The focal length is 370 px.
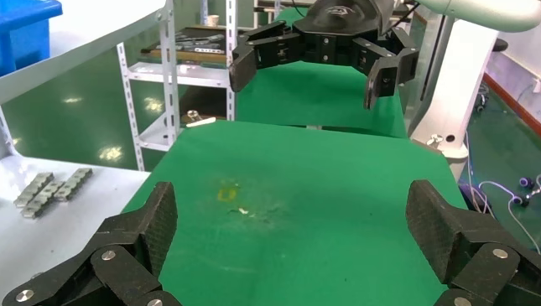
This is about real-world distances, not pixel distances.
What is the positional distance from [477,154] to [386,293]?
250.7 centimetres

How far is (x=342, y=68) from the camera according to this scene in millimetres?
1296

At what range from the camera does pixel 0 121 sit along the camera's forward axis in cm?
86.8

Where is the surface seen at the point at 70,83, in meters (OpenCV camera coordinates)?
(-1.771, -0.614, 3.207)

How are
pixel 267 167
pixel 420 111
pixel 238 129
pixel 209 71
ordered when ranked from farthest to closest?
pixel 420 111, pixel 209 71, pixel 238 129, pixel 267 167

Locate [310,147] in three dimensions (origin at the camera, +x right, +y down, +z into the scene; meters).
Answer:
(0.088, -0.012, 0.809)

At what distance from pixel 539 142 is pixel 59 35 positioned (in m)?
3.30

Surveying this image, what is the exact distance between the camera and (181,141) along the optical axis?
798 mm

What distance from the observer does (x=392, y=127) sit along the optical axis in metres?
1.29

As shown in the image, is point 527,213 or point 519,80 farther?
point 519,80

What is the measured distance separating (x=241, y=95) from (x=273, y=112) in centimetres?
13.6

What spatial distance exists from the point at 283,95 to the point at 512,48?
10.242 feet

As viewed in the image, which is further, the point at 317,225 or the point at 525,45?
the point at 525,45

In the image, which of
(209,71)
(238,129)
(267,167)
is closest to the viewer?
(267,167)

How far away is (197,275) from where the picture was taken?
0.49 m

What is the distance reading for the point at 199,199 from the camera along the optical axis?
0.63 m

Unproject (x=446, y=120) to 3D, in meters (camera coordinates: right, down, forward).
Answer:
(0.876, -0.162, 1.832)

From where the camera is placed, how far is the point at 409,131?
77.19 inches

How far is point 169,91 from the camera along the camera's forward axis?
77.9cm

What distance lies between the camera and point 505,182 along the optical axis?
2.33 metres

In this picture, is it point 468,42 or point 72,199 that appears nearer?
point 72,199

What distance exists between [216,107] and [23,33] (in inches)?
93.37

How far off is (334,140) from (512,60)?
11.161 ft
